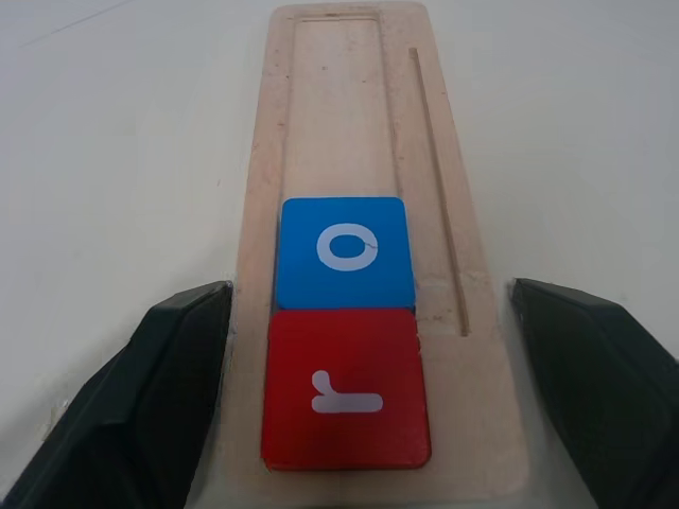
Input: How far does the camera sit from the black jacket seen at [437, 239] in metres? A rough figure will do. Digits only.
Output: No black jacket visible.
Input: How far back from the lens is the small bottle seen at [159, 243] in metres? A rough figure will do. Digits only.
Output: Not found.
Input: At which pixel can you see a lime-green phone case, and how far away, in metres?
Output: No lime-green phone case visible.
